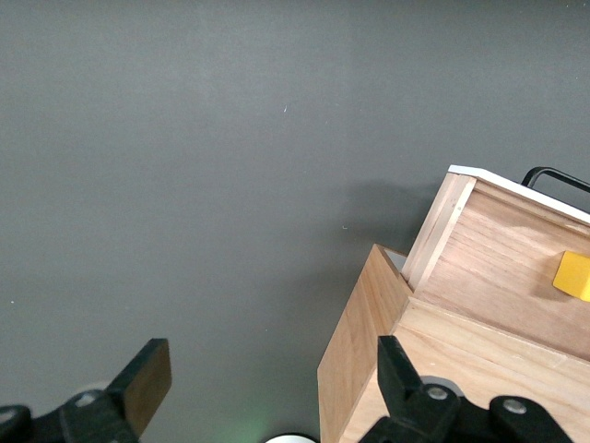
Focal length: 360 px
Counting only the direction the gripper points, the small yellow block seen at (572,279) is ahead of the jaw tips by 25.8cm.
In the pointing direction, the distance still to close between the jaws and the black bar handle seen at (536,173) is 24.8cm.
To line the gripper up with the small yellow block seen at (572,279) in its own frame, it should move 33.9cm right and 2.5cm down.
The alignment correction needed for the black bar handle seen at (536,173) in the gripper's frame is 28.0cm right and 10.0cm up.
